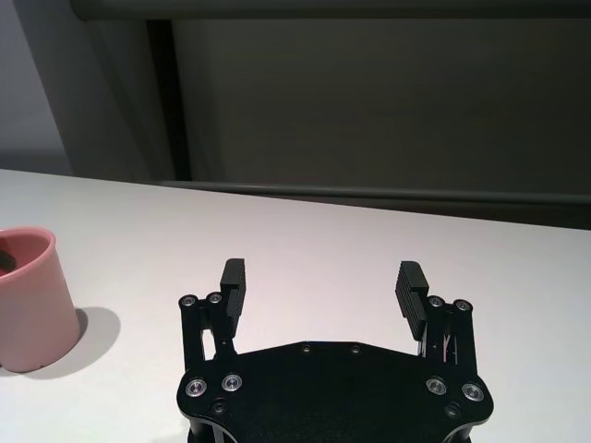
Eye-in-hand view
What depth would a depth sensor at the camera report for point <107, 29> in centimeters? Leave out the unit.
69.5
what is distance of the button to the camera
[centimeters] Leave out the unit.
button not found
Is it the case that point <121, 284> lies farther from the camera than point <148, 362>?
yep
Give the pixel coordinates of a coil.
coil not found
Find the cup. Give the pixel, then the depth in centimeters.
<29, 299>, 22.7 centimeters
